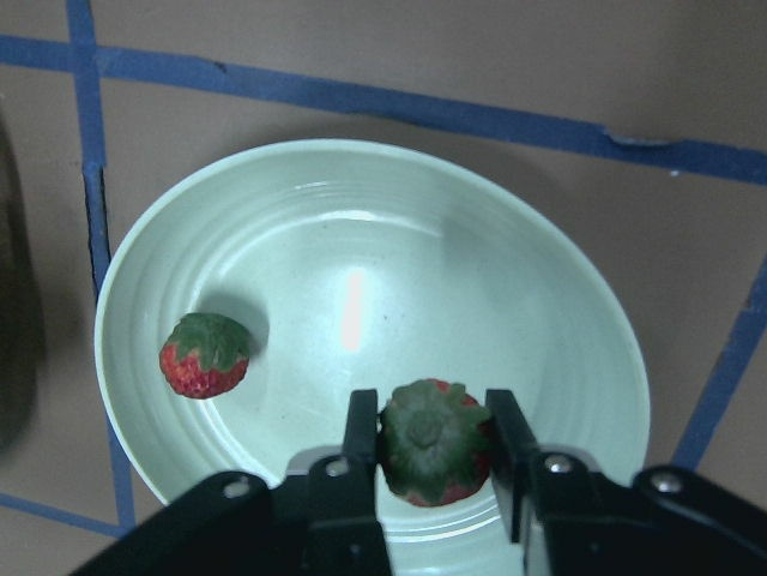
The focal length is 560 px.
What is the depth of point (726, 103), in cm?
16.1
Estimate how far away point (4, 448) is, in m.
0.282
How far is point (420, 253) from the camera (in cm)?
18.8
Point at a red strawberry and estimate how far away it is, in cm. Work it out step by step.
Pixel: (204, 354)
Edges: (159, 356), (248, 356)
Size in the image = 248 - 159 = 89 px
True size ≈ 3.1 cm
Depth = focal length * true size / size in the image = 560 * 3.1 / 89 = 19.5 cm
